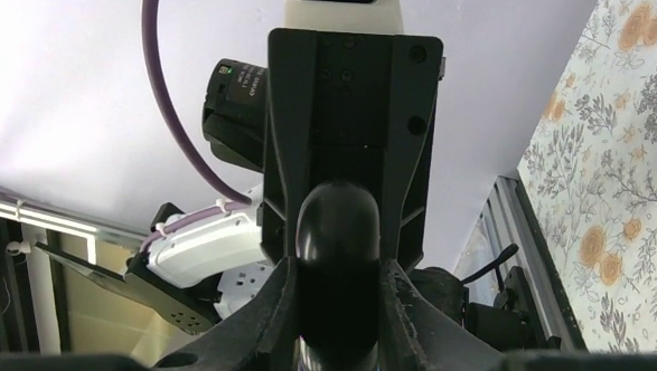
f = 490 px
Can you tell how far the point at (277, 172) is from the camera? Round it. Depth: 9 inches.
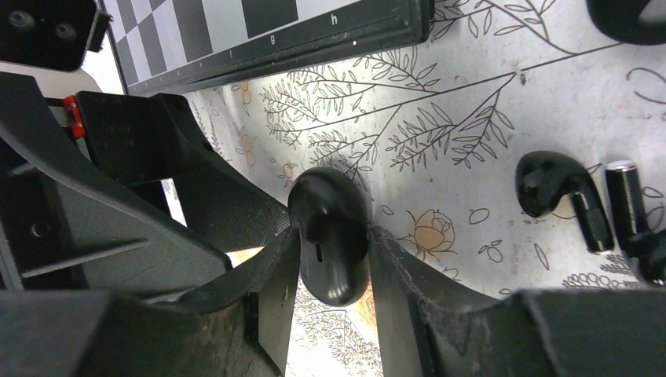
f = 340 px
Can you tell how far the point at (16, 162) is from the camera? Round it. Depth: 5 inches.
